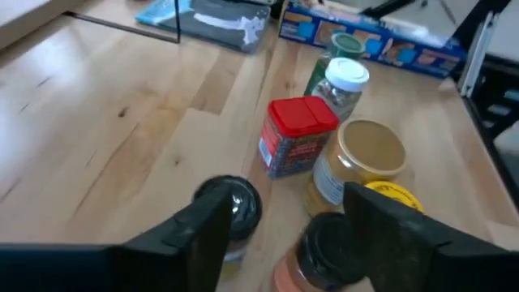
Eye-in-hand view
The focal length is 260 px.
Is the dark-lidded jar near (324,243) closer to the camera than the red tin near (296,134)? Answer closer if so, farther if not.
closer
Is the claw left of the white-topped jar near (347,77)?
yes
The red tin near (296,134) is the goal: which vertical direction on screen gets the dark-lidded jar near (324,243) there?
up
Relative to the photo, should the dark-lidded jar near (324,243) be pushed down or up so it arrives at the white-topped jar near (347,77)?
up
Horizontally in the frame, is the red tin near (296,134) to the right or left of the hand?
right
